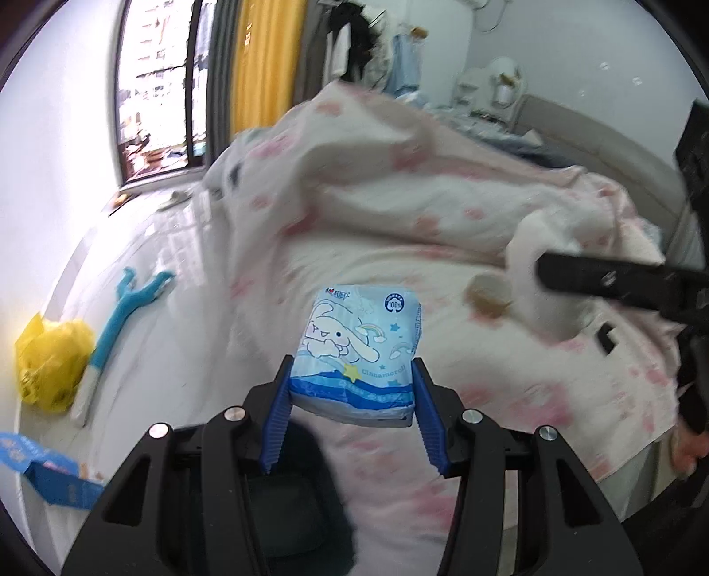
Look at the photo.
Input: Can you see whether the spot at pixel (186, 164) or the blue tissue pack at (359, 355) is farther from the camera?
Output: The spot at pixel (186, 164)
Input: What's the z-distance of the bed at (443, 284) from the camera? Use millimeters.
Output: 260 mm
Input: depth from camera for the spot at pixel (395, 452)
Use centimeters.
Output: 16.1 cm
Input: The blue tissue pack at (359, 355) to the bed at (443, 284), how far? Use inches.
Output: 6.8 in
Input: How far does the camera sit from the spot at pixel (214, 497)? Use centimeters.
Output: 4.3 cm
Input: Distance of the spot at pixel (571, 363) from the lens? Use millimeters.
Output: 192 mm
